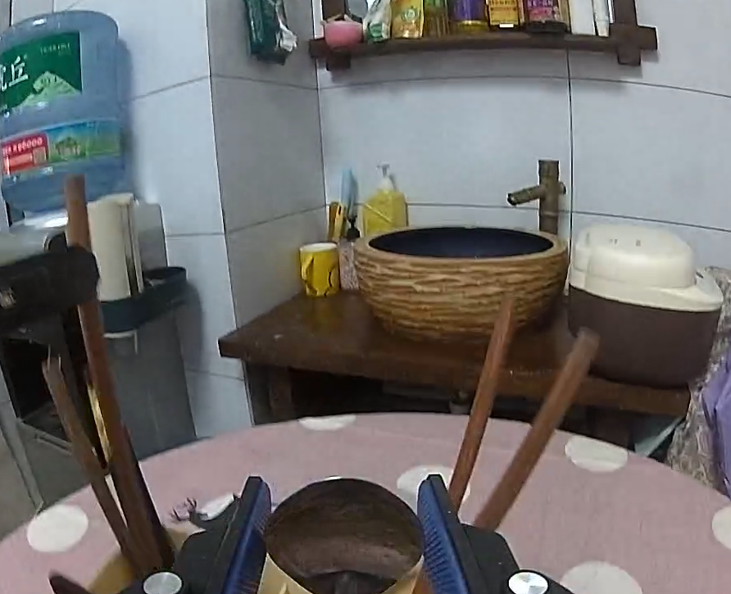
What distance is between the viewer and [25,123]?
0.713m

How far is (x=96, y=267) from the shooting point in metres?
0.136

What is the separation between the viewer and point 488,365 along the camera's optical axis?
175 mm

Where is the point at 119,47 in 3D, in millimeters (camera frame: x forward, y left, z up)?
(855, 490, 531)

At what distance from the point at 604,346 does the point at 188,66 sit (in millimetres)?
842

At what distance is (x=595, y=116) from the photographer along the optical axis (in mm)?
957

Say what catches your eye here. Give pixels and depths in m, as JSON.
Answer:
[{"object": "wooden spoon", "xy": [344, 538], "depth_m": 0.108}]

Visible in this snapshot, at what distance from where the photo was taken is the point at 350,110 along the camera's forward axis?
1.165 m

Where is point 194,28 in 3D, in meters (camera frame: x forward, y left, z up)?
(0.805, 0.306, 0.510)

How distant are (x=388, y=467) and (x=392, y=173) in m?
0.824

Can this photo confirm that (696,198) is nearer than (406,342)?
No

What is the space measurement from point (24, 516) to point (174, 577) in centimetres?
124.2

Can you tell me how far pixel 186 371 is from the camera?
1049 millimetres

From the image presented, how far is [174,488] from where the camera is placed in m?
0.461

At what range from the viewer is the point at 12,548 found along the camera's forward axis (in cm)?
35.2

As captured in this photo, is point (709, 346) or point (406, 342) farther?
point (406, 342)

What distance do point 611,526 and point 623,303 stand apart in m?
0.307

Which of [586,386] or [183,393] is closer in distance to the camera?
[586,386]
